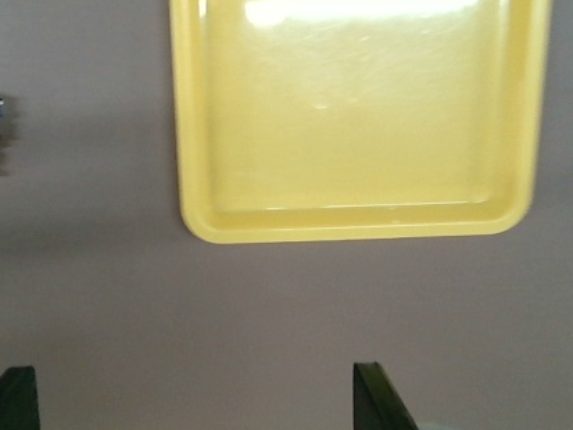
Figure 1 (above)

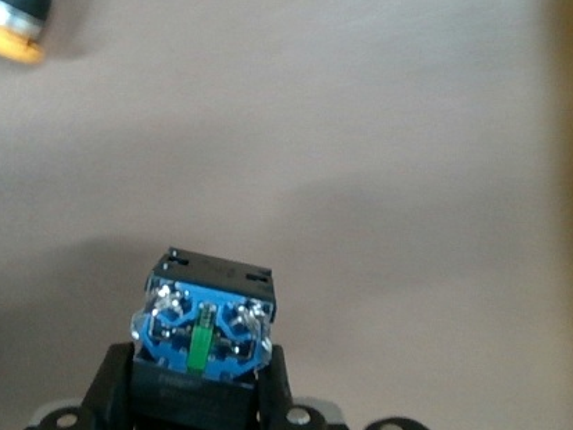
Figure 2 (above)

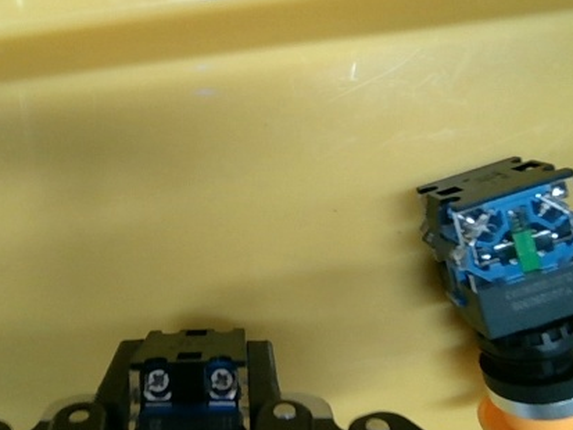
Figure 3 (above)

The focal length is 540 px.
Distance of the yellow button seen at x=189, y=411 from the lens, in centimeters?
12.3
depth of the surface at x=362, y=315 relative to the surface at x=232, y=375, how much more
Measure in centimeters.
5.4
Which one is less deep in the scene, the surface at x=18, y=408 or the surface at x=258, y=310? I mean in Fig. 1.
surface at x=18, y=408
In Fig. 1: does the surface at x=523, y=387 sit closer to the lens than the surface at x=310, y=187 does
no
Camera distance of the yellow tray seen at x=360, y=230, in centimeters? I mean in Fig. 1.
52.6
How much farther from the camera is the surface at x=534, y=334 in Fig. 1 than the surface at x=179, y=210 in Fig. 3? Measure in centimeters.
44.5
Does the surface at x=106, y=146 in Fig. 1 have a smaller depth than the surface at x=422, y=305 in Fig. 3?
no
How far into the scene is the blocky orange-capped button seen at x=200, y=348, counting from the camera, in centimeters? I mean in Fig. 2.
13.4
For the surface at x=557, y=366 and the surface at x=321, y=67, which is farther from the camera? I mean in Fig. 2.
surface at x=557, y=366
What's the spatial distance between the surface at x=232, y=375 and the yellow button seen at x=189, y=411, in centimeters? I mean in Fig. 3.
1.3
